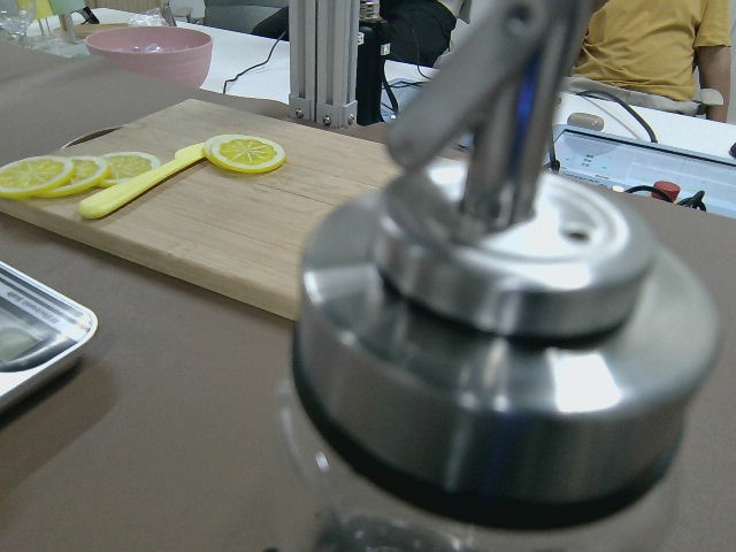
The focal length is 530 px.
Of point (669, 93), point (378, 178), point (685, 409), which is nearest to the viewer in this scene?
point (685, 409)

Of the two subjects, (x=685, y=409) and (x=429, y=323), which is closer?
(x=429, y=323)

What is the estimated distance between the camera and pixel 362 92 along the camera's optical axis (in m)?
0.592

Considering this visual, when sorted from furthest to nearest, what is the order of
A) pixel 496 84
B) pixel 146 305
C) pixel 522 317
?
pixel 146 305
pixel 522 317
pixel 496 84

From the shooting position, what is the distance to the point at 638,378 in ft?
0.580

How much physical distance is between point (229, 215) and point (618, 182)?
51.0 cm

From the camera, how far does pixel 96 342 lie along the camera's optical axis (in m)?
0.280

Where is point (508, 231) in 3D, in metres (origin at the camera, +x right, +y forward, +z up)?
(0.046, 0.174, 0.014)

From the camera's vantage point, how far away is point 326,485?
220mm

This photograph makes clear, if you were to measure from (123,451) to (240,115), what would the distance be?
378 millimetres

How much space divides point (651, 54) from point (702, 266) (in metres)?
1.488

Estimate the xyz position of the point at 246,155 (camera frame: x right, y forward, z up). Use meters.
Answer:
(-0.098, 0.425, 0.095)

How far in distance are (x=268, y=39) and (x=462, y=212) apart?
1.309 meters

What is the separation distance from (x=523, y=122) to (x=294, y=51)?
436 mm

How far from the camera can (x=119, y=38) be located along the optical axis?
0.894 meters

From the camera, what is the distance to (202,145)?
1.442 feet

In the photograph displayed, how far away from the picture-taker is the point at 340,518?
0.209 m

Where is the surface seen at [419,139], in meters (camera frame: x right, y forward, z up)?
(0.013, 0.140, 0.035)

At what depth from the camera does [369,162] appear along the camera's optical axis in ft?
1.476

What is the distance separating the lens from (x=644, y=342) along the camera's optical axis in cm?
19.4

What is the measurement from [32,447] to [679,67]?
1.880 m

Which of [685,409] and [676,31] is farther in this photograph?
[676,31]

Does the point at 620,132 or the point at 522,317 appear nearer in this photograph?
the point at 522,317
